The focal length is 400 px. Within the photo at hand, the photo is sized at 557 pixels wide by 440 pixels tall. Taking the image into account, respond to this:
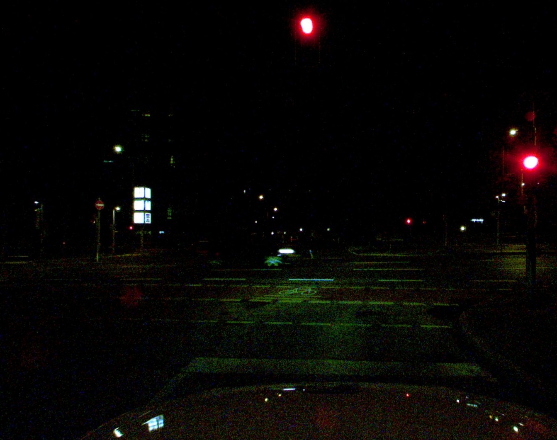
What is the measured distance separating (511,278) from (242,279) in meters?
9.07

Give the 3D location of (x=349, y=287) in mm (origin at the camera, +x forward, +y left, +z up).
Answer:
(11281, -2027, -1893)

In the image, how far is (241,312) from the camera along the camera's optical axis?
26.0ft

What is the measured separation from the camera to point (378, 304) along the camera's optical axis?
338 inches

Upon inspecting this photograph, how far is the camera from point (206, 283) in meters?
12.7

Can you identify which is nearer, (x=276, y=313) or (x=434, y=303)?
(x=276, y=313)

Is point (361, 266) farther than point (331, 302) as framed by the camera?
Yes

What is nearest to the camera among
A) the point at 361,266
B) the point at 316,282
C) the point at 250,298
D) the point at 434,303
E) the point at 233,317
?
the point at 233,317

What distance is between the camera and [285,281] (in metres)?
13.0

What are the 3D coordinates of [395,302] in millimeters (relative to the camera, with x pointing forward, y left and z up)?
(8780, -2641, -1822)

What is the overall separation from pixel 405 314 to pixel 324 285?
4344mm

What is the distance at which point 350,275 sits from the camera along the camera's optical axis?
565 inches

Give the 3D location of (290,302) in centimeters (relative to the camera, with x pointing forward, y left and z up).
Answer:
(898, -29, -181)

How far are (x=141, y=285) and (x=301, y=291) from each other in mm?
5215

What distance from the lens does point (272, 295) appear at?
10.1 m

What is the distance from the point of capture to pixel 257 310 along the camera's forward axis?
8.06 meters

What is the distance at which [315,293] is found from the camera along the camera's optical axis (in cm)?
1029

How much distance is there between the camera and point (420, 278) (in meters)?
13.2

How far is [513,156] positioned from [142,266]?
4378 cm

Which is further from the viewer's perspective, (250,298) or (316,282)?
(316,282)

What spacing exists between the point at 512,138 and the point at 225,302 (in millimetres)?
48837

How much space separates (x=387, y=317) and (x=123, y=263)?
21.5 meters

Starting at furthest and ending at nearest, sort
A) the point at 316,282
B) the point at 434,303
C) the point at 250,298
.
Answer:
the point at 316,282 → the point at 250,298 → the point at 434,303
